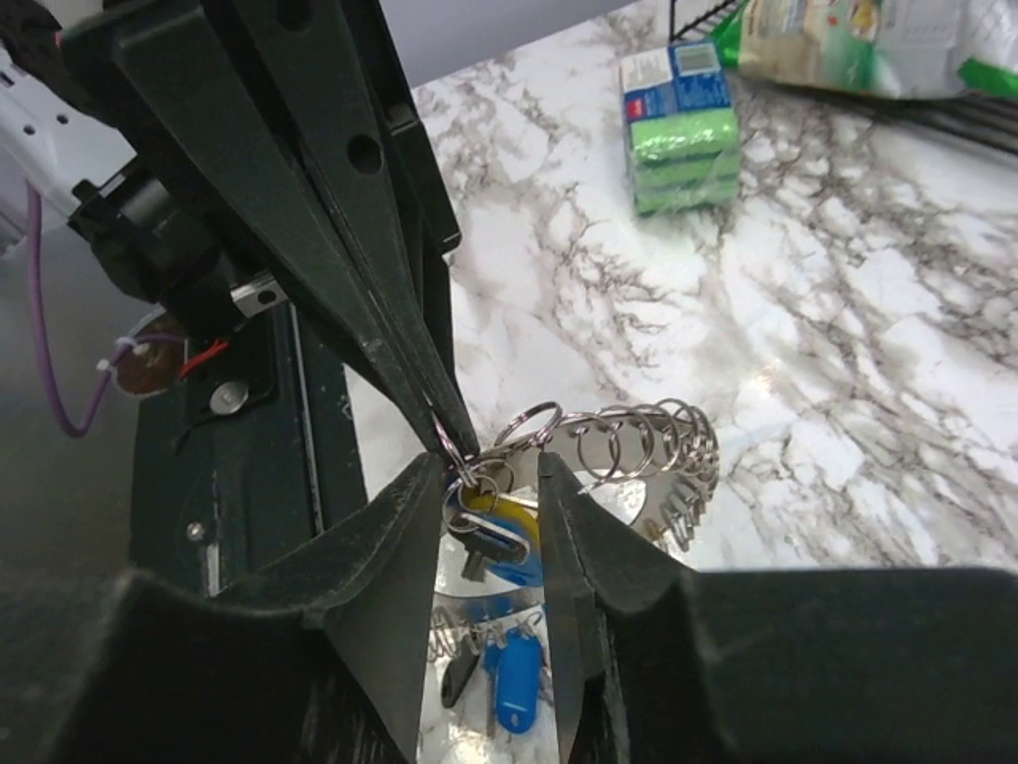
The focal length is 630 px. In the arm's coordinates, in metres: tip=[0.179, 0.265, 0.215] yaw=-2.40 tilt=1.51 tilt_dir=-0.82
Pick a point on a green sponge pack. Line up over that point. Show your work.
Green sponge pack: pixel (679, 115)
Where the gripper would land: (512, 520)
Error right in the picture ≈ 0.104 m
Error up in the picture ≈ 0.336 m
Picture right, in the arm's axes = (cos(yaw), sin(yaw)) = (cos(-2.40), sin(-2.40)) = (-0.737, -0.675)
Picture up, in the arm's axes = (-sin(yaw), cos(yaw)) = (0.675, -0.737)
Move = error right × picture right + error up × picture up = 0.104 × (-0.737, -0.675) + 0.336 × (0.675, -0.737) = (0.150, -0.318) m
Goal = tip + move = (0.179, 0.265) + (0.150, -0.318) = (0.329, -0.053) m
Length of the move = √(0.150² + (-0.318)²) = 0.352 m
Lined up before moving (within 0.02 m)? 0.352 ≥ 0.02, so no
